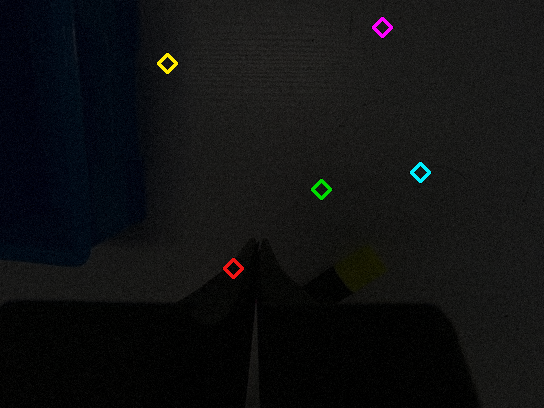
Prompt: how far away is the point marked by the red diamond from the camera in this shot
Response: 10.8 centimeters

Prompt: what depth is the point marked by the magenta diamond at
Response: 22.5 centimeters

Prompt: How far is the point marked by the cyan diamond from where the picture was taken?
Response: 24.6 centimeters

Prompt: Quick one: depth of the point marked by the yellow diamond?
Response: 24.7 centimeters

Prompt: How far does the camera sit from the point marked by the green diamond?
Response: 25.7 centimeters

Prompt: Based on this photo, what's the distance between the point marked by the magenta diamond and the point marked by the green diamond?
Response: 12.0 centimeters

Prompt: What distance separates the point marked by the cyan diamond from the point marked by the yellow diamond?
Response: 20.5 centimeters

